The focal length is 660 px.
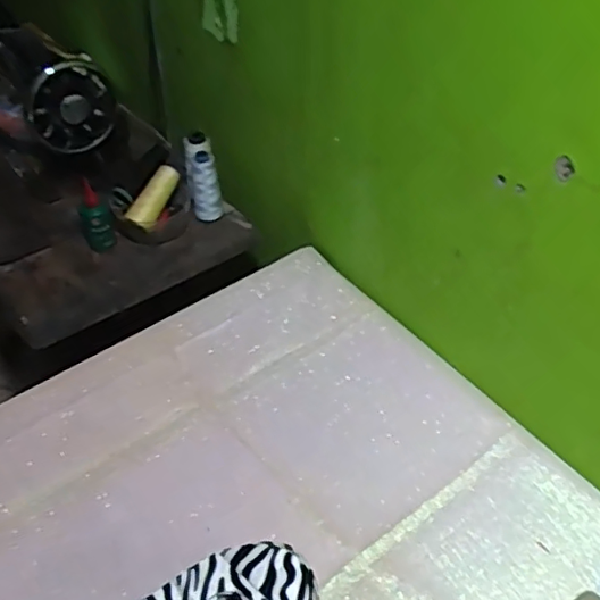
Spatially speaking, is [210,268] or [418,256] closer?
[418,256]

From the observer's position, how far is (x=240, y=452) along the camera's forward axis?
785 millimetres

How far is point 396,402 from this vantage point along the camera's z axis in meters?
0.832

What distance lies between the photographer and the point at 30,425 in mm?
816

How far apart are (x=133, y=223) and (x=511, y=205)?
59.5 cm

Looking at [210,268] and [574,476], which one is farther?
[210,268]

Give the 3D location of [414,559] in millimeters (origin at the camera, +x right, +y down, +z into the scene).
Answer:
(123, 279, 689)

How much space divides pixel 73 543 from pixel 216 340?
32.3cm

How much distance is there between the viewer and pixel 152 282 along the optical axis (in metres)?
1.017

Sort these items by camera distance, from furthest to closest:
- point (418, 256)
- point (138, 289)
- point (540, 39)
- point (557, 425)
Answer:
point (138, 289) → point (418, 256) → point (557, 425) → point (540, 39)

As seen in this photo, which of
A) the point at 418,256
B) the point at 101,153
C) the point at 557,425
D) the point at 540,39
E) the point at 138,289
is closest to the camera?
the point at 540,39

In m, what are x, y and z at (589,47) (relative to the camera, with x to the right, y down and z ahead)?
(0.236, -0.206, 0.548)

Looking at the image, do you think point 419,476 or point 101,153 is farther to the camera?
point 101,153

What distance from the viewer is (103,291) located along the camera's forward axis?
0.962m

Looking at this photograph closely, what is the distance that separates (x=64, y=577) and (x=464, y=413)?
0.499 meters

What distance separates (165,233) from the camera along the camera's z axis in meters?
1.068

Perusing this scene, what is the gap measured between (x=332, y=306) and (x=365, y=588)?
1.342 ft

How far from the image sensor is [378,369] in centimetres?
87.2

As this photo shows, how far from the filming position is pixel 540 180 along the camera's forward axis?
2.075ft

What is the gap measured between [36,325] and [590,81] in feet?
2.485

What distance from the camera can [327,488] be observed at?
2.465 feet

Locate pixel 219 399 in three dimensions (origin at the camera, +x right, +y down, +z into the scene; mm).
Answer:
(-103, 128, 843)

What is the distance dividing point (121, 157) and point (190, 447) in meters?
0.551
